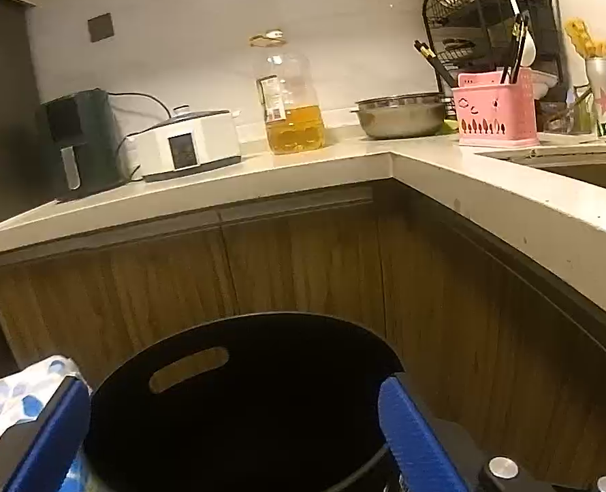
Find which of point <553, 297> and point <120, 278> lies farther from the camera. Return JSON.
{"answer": "point <120, 278>"}
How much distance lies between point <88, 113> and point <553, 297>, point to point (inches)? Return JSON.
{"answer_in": 46.8}
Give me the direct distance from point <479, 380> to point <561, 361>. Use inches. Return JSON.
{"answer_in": 8.5}
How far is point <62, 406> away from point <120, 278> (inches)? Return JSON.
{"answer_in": 31.6}
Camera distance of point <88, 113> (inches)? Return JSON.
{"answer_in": 41.6}
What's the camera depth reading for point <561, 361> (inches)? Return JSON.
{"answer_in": 12.0}
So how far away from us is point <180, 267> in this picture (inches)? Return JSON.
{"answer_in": 32.3}
